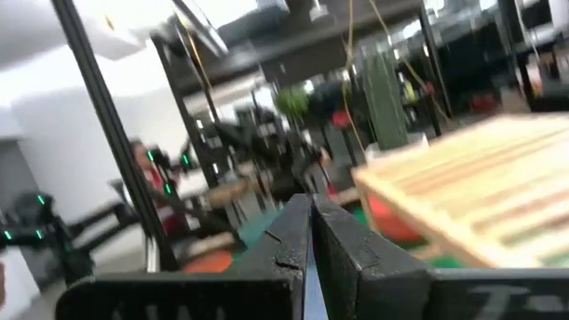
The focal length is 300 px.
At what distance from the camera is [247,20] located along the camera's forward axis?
132.22 inches

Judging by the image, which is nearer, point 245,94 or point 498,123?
point 498,123

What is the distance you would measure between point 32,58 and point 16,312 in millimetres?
2374

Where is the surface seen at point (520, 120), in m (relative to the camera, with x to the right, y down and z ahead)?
(0.318, -0.053, 0.403)

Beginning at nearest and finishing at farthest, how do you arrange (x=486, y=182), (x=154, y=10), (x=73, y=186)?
(x=486, y=182)
(x=154, y=10)
(x=73, y=186)

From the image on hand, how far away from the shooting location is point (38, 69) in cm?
300.5

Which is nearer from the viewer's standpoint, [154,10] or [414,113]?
[154,10]

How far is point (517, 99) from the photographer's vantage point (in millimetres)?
3480

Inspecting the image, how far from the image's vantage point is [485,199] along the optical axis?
0.22 metres

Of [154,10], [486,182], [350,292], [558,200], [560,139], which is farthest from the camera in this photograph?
[154,10]

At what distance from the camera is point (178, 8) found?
2601 mm

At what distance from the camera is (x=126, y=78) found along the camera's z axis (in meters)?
3.01

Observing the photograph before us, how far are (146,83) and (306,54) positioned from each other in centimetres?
179.2

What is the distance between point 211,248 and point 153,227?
0.15 meters

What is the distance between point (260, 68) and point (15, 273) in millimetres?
3075

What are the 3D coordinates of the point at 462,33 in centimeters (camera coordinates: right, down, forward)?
(208.6, -149.1, 350.6)

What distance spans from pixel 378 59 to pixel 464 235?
1.483 feet

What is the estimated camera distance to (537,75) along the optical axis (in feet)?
9.23

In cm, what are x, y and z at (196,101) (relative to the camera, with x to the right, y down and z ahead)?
(-96.4, -64.1, 331.6)

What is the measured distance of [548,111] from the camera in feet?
8.28

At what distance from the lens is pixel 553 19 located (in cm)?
261.7

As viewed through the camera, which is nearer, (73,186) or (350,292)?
(350,292)

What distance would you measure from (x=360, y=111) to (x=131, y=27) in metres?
2.27
